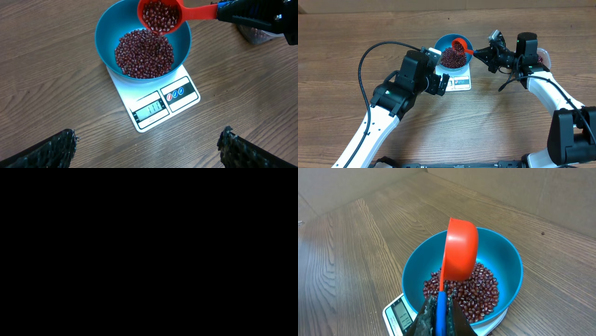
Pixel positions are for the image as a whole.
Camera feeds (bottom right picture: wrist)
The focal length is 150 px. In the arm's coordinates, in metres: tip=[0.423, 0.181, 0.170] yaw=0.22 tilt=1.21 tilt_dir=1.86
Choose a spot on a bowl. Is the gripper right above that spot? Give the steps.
Bowl: at (506, 261)
Going straight down, the gripper lands at: (445, 307)
Error right in the image ≈ 0.077 m
Error up in the image ≈ 0.114 m
Image right, in the arm's axes = (cos(yaw), sin(yaw)) = (cos(0.22), sin(0.22)) = (0.976, 0.218)
Image up, in the arm's axes = (-sin(yaw), cos(yaw)) = (-0.218, 0.976)
Move = error right · image right + error up · image up = 0.077 · (0.976, 0.218) + 0.114 · (-0.218, 0.976) = (0.050, 0.128) m
Target = tip + move = (0.423, 0.181) + (0.050, 0.128) = (0.473, 0.309) m
Distance to move = √(0.050² + 0.128²) = 0.137 m
Lined up (within 0.02 m)? 0.137 ≥ 0.02, so no
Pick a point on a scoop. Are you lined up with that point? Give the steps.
Scoop: at (460, 249)
Going straight down, the gripper lands at: (445, 307)
Error right in the image ≈ 0.012 m
Error up in the image ≈ 0.050 m
Image right, in the arm's axes = (cos(yaw), sin(yaw)) = (cos(0.22), sin(0.22)) = (0.976, 0.218)
Image up, in the arm's axes = (-sin(yaw), cos(yaw)) = (-0.218, 0.976)
Move = error right · image right + error up · image up = 0.012 · (0.976, 0.218) + 0.050 · (-0.218, 0.976) = (0.001, 0.051) m
Target = tip + move = (0.423, 0.181) + (0.001, 0.051) = (0.424, 0.232) m
Distance to move = √(0.001² + 0.051²) = 0.051 m
Lined up (within 0.02 m)? 0.051 ≥ 0.02, so no
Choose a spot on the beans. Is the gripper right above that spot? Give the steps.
Beans: at (481, 292)
Going straight down, the gripper lands at: (445, 307)
Error right in the image ≈ 0.034 m
Error up in the image ≈ 0.079 m
Image right, in the arm's axes = (cos(yaw), sin(yaw)) = (cos(0.22), sin(0.22)) = (0.976, 0.218)
Image up, in the arm's axes = (-sin(yaw), cos(yaw)) = (-0.218, 0.976)
Move = error right · image right + error up · image up = 0.034 · (0.976, 0.218) + 0.079 · (-0.218, 0.976) = (0.016, 0.085) m
Target = tip + move = (0.423, 0.181) + (0.016, 0.085) = (0.439, 0.266) m
Distance to move = √(0.016² + 0.085²) = 0.086 m
Lined up (within 0.02 m)? 0.086 ≥ 0.02, so no
